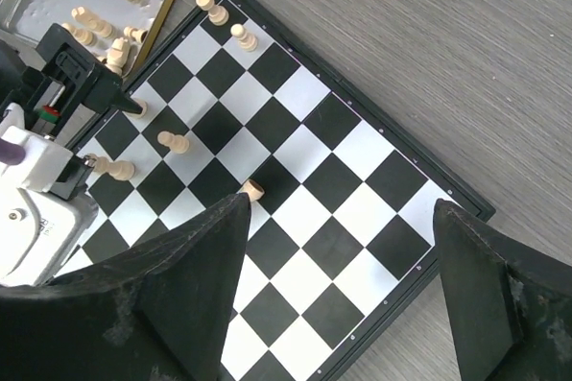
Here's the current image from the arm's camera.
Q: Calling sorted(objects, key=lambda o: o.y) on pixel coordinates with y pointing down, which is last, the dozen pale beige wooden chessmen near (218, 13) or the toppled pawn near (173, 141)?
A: The toppled pawn.
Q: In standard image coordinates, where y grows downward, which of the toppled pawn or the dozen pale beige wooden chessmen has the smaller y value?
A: The dozen pale beige wooden chessmen.
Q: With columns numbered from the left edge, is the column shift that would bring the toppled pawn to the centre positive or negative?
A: Positive.
